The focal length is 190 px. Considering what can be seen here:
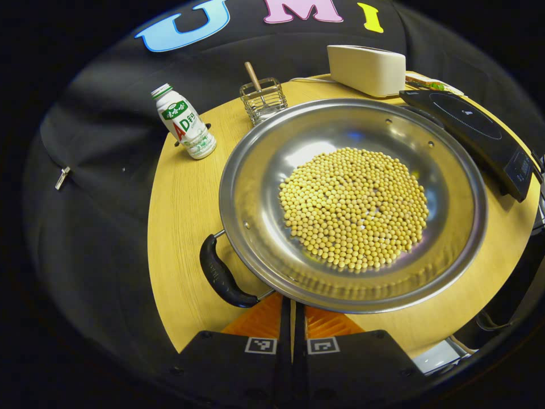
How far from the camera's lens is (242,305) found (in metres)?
0.126

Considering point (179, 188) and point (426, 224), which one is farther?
point (179, 188)

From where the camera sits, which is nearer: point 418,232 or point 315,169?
point 418,232

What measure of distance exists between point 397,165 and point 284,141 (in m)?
0.145

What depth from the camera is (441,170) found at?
0.140m

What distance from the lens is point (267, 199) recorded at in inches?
7.50

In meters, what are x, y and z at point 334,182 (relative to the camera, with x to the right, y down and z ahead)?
(0.070, -0.029, 0.195)

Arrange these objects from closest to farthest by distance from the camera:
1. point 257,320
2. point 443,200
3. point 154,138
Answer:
point 257,320 < point 443,200 < point 154,138

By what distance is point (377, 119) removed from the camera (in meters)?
0.179

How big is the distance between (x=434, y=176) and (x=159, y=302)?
413 millimetres

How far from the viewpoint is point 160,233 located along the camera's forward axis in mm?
258

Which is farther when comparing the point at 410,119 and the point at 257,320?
the point at 410,119

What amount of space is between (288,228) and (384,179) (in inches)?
4.97

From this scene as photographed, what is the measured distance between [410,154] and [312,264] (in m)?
0.193

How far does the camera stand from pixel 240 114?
1.367ft

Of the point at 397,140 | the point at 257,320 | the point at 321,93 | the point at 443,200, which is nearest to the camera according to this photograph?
the point at 257,320

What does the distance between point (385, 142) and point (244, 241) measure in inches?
8.51

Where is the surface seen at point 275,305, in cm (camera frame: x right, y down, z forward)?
(0.0, 7.6, 10.4)

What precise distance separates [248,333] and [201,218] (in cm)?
20.8

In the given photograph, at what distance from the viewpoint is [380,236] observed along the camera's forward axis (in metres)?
0.150

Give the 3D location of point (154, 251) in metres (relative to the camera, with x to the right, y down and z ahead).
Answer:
(-0.196, 0.084, 0.242)

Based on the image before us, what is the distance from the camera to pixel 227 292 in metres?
0.128

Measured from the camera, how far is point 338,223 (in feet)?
0.556
